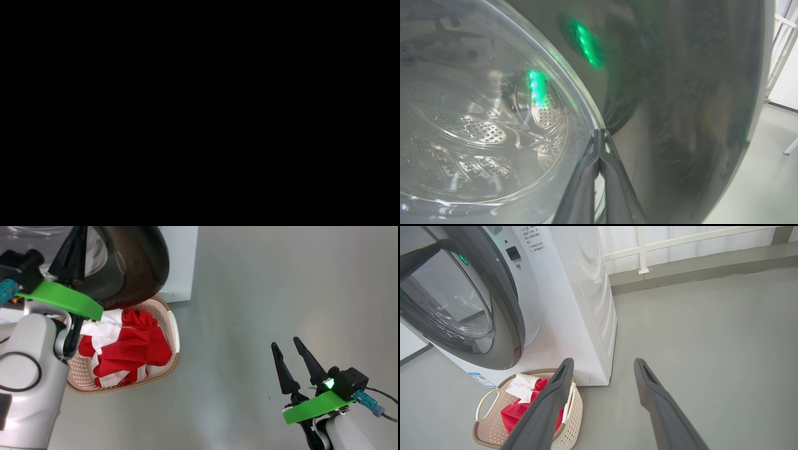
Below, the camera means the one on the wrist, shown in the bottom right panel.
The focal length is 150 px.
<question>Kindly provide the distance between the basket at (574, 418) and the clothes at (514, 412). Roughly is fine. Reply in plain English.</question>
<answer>16 cm</answer>
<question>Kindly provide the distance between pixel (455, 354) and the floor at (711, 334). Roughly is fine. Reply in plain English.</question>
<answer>90 cm</answer>
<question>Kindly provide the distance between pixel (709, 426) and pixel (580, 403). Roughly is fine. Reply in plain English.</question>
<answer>35 cm</answer>
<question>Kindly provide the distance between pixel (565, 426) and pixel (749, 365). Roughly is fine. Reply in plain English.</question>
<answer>57 cm</answer>
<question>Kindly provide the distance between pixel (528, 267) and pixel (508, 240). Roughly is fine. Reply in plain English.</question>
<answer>6 cm</answer>
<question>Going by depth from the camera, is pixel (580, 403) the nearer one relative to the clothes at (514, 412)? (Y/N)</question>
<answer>N.</answer>
